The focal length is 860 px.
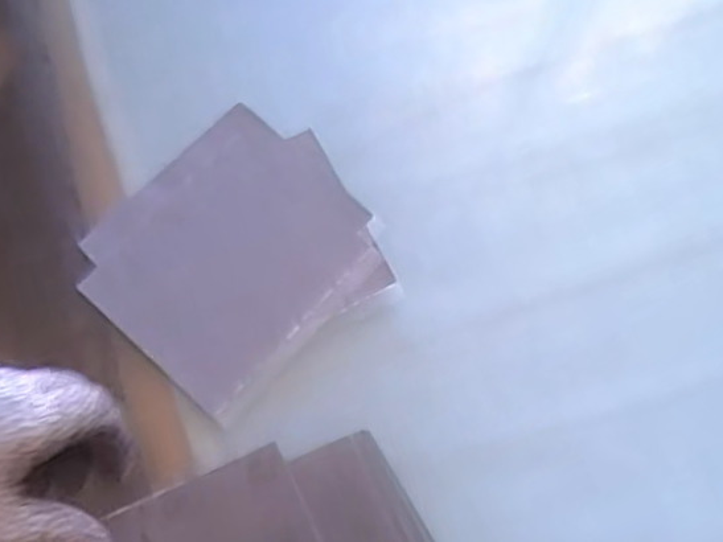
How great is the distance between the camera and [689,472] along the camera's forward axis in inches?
17.16

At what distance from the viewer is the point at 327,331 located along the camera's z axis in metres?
0.44

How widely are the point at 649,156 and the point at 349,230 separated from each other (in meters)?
0.18

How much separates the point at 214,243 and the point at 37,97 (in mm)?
146

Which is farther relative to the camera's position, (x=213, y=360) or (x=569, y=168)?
(x=569, y=168)

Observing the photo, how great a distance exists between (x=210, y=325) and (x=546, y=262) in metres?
0.18

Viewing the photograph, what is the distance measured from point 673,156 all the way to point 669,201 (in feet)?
0.09

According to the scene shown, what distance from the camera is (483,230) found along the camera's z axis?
0.48 meters

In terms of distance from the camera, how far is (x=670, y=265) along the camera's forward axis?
0.47 m

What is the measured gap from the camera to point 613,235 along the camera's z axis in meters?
0.48

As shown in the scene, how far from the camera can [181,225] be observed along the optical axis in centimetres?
46.4

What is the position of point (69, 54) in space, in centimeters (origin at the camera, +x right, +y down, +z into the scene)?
(-17.4, -12.9, 50.2)

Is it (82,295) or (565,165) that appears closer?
(82,295)

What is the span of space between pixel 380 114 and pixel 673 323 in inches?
7.67

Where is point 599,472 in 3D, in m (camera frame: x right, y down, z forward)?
(0.119, 0.101, 0.436)

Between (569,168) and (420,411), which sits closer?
(420,411)

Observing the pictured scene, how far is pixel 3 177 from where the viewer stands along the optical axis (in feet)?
1.56

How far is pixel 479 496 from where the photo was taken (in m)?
0.43

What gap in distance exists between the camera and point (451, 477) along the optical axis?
43.1cm

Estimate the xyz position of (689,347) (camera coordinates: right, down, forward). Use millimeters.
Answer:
(170, 40, 456)

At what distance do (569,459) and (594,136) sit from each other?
0.18 metres
